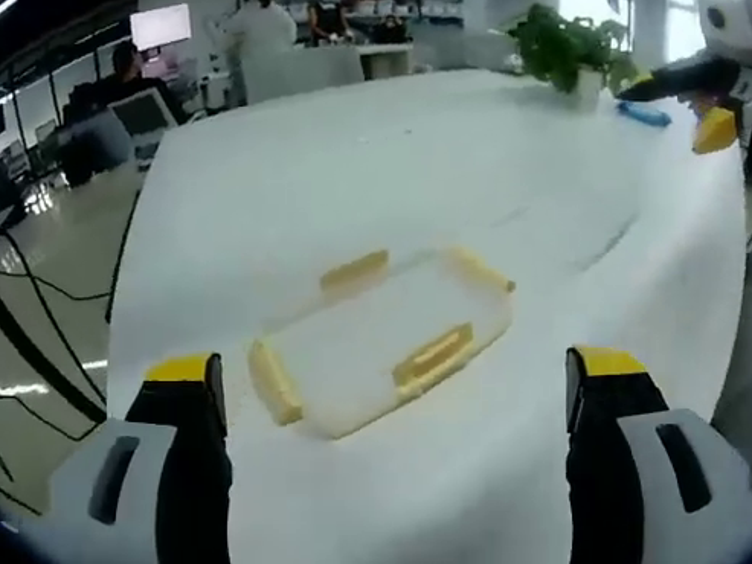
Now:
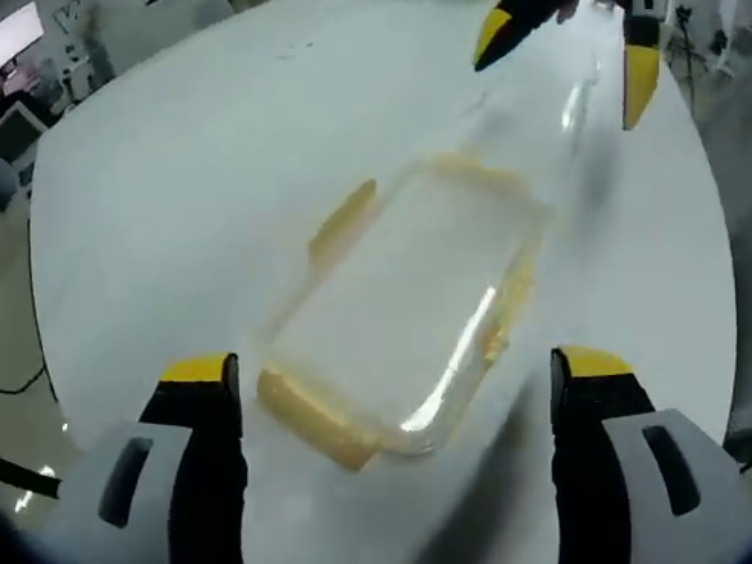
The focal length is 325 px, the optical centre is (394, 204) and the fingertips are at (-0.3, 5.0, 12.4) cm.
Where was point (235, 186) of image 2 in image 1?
[300, 224]
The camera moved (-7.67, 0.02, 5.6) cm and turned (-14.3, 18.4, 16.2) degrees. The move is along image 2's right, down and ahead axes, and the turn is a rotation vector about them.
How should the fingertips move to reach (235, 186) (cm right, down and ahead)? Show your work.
Same point in image 1: (300, 224)
Lens distortion: too large to triangulate
Estimated depth ≈ 24.2 cm
Right of the camera ≈ -13.0 cm
Down from the camera ≈ -1.5 cm
From the fingertips = (right, down, depth) − fingertips = (-13.0, -1.5, 24.2) − (-0.3, 5.0, 12.4) = (-12.7, -6.5, 11.8) cm
Would closing now pinch that exact spot? no
